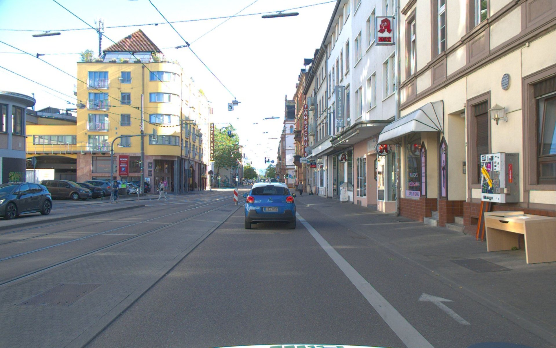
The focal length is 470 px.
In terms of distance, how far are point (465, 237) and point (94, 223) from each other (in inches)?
559

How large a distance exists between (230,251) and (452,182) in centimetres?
725

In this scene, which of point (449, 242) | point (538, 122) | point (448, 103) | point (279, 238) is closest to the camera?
point (538, 122)

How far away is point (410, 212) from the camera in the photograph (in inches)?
689

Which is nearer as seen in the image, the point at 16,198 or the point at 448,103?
the point at 448,103

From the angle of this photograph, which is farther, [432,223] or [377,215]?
[377,215]

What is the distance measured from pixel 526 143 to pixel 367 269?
4.47 m

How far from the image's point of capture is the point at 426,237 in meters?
12.3

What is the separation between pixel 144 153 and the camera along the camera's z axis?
63072 mm

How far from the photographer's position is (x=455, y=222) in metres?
13.9

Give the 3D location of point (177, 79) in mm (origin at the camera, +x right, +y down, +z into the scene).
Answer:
(-14586, -12029, 64740)

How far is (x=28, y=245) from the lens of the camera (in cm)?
1223

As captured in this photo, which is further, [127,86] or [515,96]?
[127,86]

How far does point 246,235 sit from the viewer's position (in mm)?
13421

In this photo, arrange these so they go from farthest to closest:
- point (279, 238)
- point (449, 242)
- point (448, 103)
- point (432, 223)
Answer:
1. point (432, 223)
2. point (448, 103)
3. point (279, 238)
4. point (449, 242)

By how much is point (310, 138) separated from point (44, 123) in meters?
39.3

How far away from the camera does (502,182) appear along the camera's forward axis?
9.92 meters

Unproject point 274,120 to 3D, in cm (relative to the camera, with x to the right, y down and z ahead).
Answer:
(-85, -541, 5261)

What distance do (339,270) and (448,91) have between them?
8029 mm

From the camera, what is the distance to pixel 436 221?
579 inches

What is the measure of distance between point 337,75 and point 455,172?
23.8 m

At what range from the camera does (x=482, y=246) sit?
1030 cm

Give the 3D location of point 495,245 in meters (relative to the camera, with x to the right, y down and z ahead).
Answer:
(4.45, 1.48, 9.76)
